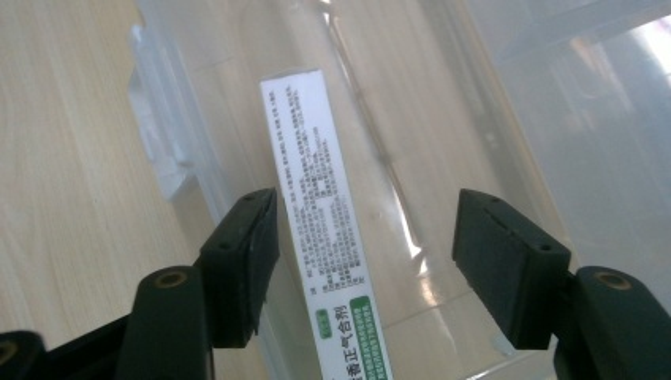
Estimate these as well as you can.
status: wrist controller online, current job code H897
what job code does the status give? the job code is H897.
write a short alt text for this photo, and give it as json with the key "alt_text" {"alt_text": "a slim white and green box with chinese text lying in a clear plastic container, seen between two black gripper fingers"}
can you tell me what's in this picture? a robot gripper's two black fingers are over a clear plastic container on a light wood surface, with a slim white and green printed box inside.
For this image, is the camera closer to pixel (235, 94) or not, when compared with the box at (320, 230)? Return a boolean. false
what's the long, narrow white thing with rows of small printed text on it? a slim medicine box
